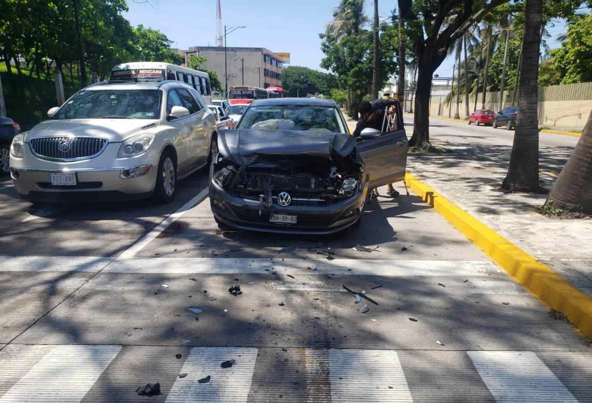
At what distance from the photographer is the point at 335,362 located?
3.20 meters

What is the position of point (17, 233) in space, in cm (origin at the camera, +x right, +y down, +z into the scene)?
(-353, 40, 620)

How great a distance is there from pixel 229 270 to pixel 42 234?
2.82 meters

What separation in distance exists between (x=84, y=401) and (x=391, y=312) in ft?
7.72

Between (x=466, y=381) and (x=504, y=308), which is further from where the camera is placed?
(x=504, y=308)

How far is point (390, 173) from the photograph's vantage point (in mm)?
7773

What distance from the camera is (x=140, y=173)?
6.95 metres

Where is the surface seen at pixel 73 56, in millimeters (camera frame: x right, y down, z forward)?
(-12403, -8088, 27297)

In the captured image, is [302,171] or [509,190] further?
[509,190]

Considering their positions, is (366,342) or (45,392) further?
(366,342)

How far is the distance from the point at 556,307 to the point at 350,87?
41149 mm

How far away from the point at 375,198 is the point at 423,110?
739cm

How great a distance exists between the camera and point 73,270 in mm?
4887

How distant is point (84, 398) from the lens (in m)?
2.78

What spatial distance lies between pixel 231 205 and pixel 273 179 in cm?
62

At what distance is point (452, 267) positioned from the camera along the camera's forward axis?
515 cm

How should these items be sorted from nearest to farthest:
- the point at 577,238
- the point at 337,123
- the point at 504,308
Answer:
the point at 504,308 → the point at 577,238 → the point at 337,123

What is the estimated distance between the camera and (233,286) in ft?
14.7

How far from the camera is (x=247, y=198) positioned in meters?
5.77

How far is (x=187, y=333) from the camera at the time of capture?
3.57 m

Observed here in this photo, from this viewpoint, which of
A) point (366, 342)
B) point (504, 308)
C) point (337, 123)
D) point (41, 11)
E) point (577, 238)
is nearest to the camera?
point (366, 342)

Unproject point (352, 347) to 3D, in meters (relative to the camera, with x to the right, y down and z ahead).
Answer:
(0.40, 1.01, 3.41)

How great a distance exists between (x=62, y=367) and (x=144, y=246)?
2.67 meters
